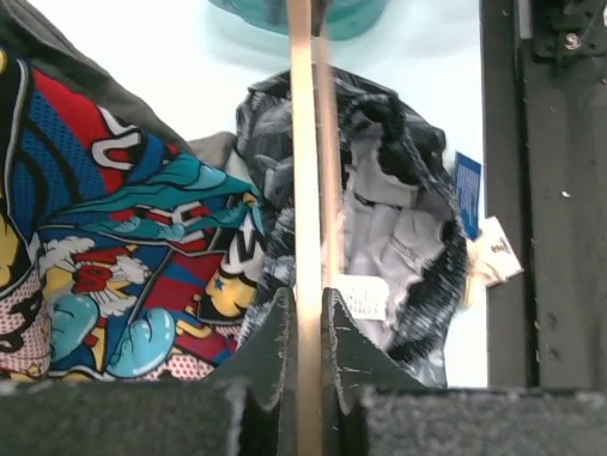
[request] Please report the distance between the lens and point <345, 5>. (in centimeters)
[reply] 48.4
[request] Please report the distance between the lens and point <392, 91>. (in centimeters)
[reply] 50.4
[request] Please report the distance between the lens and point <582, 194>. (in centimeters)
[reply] 43.1
